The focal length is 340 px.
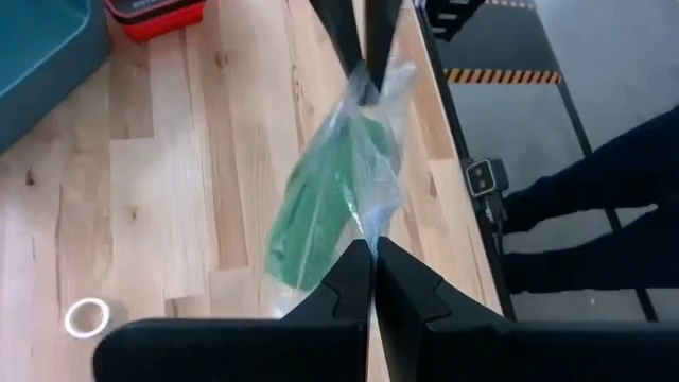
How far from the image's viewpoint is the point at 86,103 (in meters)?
0.38

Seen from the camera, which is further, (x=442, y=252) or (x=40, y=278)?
(x=442, y=252)

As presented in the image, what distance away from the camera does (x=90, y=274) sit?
340 mm

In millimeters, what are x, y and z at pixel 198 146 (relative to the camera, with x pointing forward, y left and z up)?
(408, 170, 56)

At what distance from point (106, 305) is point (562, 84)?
2.31 m

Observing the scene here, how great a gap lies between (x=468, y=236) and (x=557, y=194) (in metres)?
0.75

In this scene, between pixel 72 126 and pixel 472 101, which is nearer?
pixel 72 126

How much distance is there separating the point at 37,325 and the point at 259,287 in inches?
8.00

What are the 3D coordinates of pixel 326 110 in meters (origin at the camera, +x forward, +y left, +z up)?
(0.476, 0.022, 0.115)

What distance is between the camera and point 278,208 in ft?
1.37

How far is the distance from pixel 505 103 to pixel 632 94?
956 mm

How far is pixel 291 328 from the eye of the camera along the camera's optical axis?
35 mm

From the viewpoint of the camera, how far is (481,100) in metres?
1.77

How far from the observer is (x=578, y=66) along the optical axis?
2001mm

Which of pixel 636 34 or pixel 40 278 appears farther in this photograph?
pixel 636 34

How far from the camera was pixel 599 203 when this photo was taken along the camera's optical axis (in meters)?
0.96

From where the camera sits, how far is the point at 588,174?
0.96 m

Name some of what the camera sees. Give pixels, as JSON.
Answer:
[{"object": "bag", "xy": [371, 139]}]
